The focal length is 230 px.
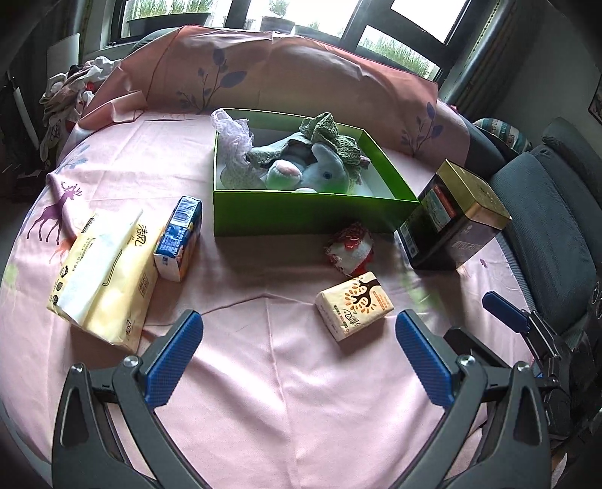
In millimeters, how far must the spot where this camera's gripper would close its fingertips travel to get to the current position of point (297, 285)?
115

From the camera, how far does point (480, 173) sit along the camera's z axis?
0.689m

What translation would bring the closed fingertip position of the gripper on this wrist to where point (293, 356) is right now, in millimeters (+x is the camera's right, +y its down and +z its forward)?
(-8, 67, 67)

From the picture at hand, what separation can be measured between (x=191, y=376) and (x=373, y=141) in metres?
0.430

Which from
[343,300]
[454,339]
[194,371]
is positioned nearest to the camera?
[454,339]

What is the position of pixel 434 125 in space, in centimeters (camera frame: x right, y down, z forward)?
(39.9, -36.2, 54.1)

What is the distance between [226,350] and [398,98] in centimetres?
69.2

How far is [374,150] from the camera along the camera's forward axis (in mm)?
373

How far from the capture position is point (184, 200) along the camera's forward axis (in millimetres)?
206

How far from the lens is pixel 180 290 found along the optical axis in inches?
8.01

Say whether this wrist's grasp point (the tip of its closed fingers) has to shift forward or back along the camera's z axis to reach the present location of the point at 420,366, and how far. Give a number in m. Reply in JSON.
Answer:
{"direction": "back", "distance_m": 0.051}

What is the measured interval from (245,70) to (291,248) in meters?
0.439

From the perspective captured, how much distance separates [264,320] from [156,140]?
0.349 meters

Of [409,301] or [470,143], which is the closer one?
[409,301]

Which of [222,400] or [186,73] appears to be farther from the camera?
[186,73]

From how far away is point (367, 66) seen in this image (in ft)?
1.561

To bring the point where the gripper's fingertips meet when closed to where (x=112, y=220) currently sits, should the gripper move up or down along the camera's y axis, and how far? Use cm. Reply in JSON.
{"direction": "up", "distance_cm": 5.8}

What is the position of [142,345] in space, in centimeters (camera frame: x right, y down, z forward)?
(-14.4, 8.9, 15.8)

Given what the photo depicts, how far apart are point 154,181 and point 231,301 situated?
207mm

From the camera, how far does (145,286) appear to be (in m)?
0.166

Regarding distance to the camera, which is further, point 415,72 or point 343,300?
point 415,72

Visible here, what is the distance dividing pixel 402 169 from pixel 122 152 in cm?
59.2

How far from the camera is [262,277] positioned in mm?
239

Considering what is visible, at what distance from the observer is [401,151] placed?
0.591m

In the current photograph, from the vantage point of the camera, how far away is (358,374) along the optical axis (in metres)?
0.201

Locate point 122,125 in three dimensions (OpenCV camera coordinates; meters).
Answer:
(-0.365, -0.246, 0.312)

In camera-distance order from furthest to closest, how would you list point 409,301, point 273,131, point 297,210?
point 273,131
point 409,301
point 297,210
